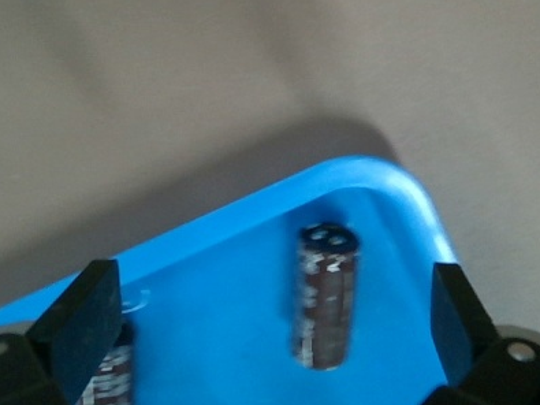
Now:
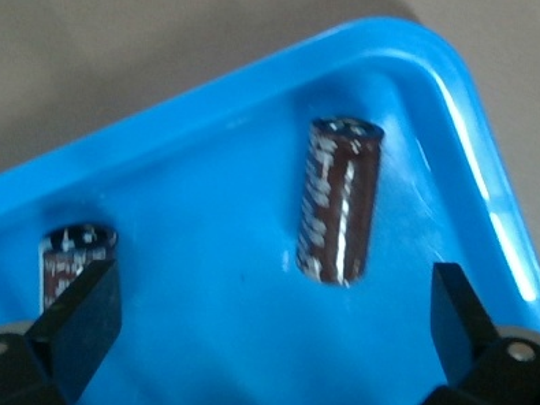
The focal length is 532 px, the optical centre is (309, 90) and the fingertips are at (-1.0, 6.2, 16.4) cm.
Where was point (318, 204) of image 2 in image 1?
[306, 305]
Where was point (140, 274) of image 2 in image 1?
[158, 357]
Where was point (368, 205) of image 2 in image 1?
[350, 304]
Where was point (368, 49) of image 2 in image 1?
[348, 181]
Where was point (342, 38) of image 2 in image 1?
[326, 172]
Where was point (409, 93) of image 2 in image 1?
[384, 209]
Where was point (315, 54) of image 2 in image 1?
[303, 184]
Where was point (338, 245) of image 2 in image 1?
[324, 337]
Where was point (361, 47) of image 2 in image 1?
[342, 179]
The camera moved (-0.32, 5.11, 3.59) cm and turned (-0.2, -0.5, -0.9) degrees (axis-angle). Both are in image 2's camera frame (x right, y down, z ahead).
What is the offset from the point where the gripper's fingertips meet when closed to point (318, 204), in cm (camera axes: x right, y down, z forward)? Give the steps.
In image 1: (306, 305)
Lens distortion: small
Without the rotation = (306, 305) rotated by (0.2, 0.5, 0.9) degrees = (307, 303)
Disparity in y = 303 − 204 = 99 px
Pixels from centre = 303 − 90 = 213 px
Depth = (focal length × move down − pixels from centre × move ahead) / disparity = (532 × 5.11 − 213 × 3.59) / 99 = (2718.52 − 764.67) / 99 = 1953.85 / 99 = 19.7 cm
Right of the camera = (x − centre x) × depth / focal length = (318 − 309) × 19.7 / 532 = 0.3 cm
Down from the camera = (y − centre y) × depth / focal length = (204 − 90) × 19.7 / 532 = 4.2 cm
From the fingertips = (right, down, depth) − fingertips = (0.3, 4.2, 19.7) − (-1.0, 6.2, 16.4) = (1.3, -2.0, 3.3) cm
Between the fingers? no
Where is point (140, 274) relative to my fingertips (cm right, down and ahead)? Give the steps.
In image 1: (158, 357)
Lens distortion: small
Without the rotation = (158, 357) rotated by (0.2, 0.5, 0.9) degrees = (159, 352)
Disparity in y = 352 − 274 = 78 px
Pixels from centre = 352 − 90 = 262 px
Depth = (focal length × move down − pixels from centre × move ahead) / disparity = (532 × 5.11 − 262 × 3.59) / 78 = (2718.52 − 940.58) / 78 = 1777.94 / 78 = 22.8 cm
Right of the camera = (x − centre x) × depth / focal length = (140 − 309) × 22.8 / 532 = -7.2 cm
Down from the camera = (y − centre y) × depth / focal length = (274 − 90) × 22.8 / 532 = 7.9 cm
From the fingertips = (right, down, depth) − fingertips = (-7.2, 7.9, 22.8) − (-1.0, 6.2, 16.4) = (-6.2, 1.7, 6.4) cm
Between the fingers? no
